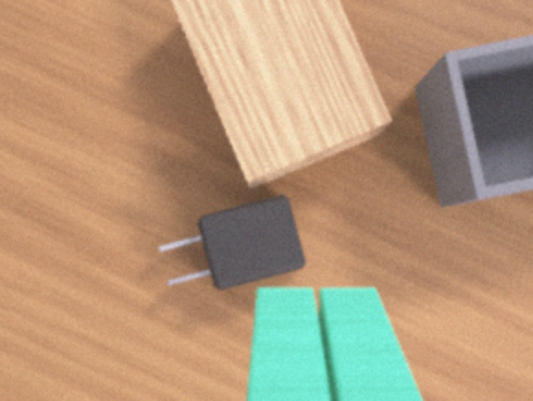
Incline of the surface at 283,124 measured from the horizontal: 0°
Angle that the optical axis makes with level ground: 85°
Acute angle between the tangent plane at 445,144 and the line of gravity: 0°
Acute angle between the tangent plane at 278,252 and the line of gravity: 90°
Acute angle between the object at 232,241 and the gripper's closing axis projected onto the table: 15°
